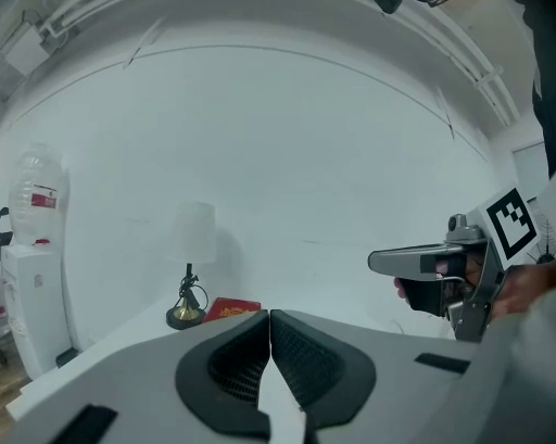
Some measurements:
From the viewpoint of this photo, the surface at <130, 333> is 0.277 m away.
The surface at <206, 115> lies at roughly 0.636 m from the camera.
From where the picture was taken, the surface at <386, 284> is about 0.684 m away.
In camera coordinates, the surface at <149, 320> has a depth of 0.365 m.
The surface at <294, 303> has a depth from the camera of 0.613 m.
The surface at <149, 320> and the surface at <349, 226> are 0.816 m apart.
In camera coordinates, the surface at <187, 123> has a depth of 0.619 m.
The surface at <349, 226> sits 0.678 m from the camera.
